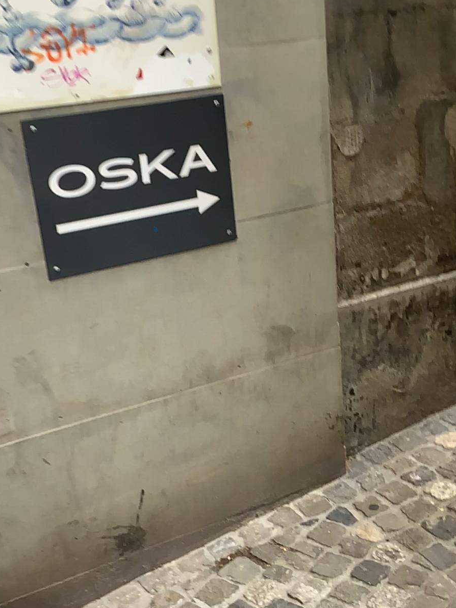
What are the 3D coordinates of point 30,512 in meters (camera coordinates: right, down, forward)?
(-0.54, 0.57, 2.20)

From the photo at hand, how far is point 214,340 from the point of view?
7.79 ft

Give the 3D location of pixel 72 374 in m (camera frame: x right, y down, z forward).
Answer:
(-0.42, 0.19, 2.18)

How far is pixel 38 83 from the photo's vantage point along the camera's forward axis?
6.43 feet

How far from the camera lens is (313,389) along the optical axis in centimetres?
260

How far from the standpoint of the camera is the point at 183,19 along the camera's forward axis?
2.11 metres

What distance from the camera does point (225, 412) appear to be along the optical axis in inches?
96.6

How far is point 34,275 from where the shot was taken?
2068 millimetres

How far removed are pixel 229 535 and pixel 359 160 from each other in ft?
4.09

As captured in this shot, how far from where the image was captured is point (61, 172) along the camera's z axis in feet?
6.69

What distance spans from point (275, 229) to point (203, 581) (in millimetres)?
1043

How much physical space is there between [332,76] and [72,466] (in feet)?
4.56

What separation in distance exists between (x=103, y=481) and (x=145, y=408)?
239 millimetres

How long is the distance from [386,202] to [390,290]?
0.30m

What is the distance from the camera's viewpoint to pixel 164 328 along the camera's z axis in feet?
7.52

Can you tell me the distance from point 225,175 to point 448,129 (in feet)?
2.95

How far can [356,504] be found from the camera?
255cm

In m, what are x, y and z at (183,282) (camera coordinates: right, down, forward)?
(-0.12, -0.06, 2.29)
